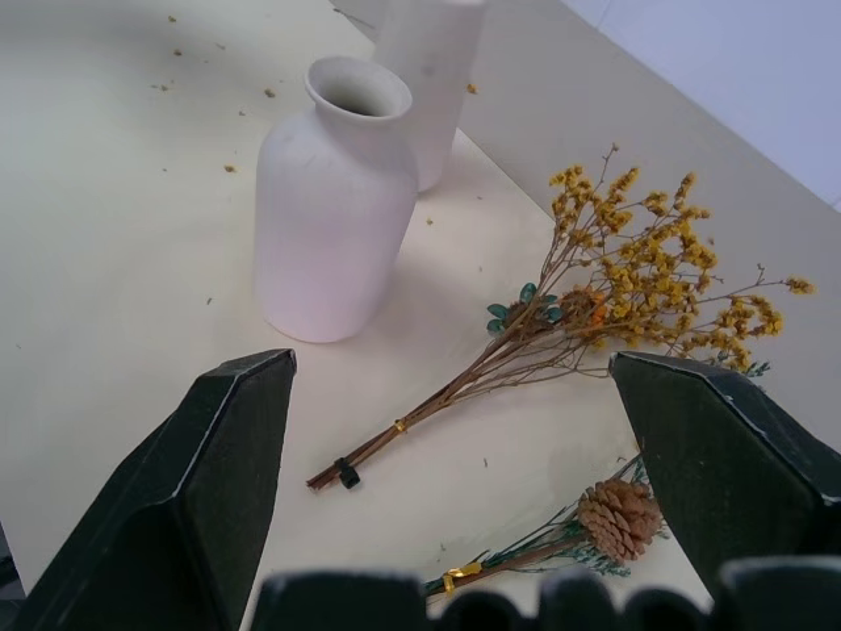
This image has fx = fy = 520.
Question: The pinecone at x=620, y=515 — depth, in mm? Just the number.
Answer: 239

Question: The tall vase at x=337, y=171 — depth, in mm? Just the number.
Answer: 216

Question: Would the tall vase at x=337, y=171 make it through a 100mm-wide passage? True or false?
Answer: True.

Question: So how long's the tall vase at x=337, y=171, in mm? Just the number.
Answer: 143

